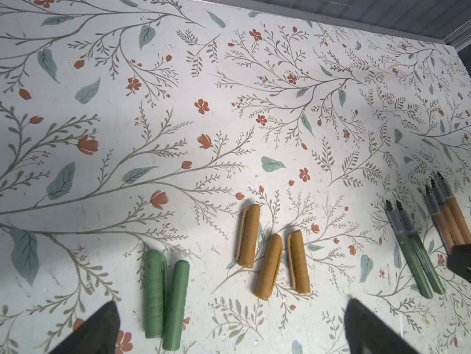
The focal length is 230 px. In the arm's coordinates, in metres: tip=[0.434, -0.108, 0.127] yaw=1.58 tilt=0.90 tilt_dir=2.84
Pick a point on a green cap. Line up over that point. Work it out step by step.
Green cap: at (172, 330)
Where the gripper would land: (186, 296)
Gap right in the image ≈ -0.008 m
Gap up in the image ≈ -0.021 m
Image right, in the arm's axes = (cos(yaw), sin(yaw)) = (cos(1.58), sin(1.58)) = (-0.009, 1.000)
Image up, in the arm's axes = (-sin(yaw), cos(yaw)) = (-1.000, -0.009)
Move = gap right × image right + gap up × image up = -0.008 × (-0.009, 1.000) + (-0.021) × (-1.000, -0.009) = (0.021, -0.008) m
Target = tip + move = (0.434, -0.108) + (0.021, -0.008) = (0.455, -0.116) m
Length of the move = √(0.021² + (-0.008)²) = 0.022 m
Lined up before moving (within 0.02 m)? 0.022 ≥ 0.02, so no
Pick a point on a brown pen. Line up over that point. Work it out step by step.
Brown pen: at (452, 201)
Where the gripper would land: (186, 296)
Gap right in the image ≈ 0.410 m
Gap up in the image ≈ 0.113 m
Image right, in the arm's axes = (cos(yaw), sin(yaw)) = (cos(1.58), sin(1.58)) = (-0.009, 1.000)
Image up, in the arm's axes = (-sin(yaw), cos(yaw)) = (-1.000, -0.009)
Move = gap right × image right + gap up × image up = 0.410 × (-0.009, 1.000) + 0.113 × (-1.000, -0.009) = (-0.117, 0.409) m
Target = tip + move = (0.434, -0.108) + (-0.117, 0.409) = (0.317, 0.301) m
Length of the move = √((-0.117)² + 0.409²) = 0.425 m
Lined up before moving (within 0.02 m)? 0.425 ≥ 0.02, so no
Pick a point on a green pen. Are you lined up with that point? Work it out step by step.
Green pen: at (407, 224)
Where the gripper would land: (186, 296)
Gap right in the image ≈ 0.289 m
Gap up in the image ≈ 0.072 m
Image right, in the arm's axes = (cos(yaw), sin(yaw)) = (cos(1.58), sin(1.58)) = (-0.009, 1.000)
Image up, in the arm's axes = (-sin(yaw), cos(yaw)) = (-1.000, -0.009)
Move = gap right × image right + gap up × image up = 0.289 × (-0.009, 1.000) + 0.072 × (-1.000, -0.009) = (-0.075, 0.288) m
Target = tip + move = (0.434, -0.108) + (-0.075, 0.288) = (0.359, 0.180) m
Length of the move = √((-0.075)² + 0.288²) = 0.298 m
Lined up (within 0.02 m)? 0.298 ≥ 0.02, so no
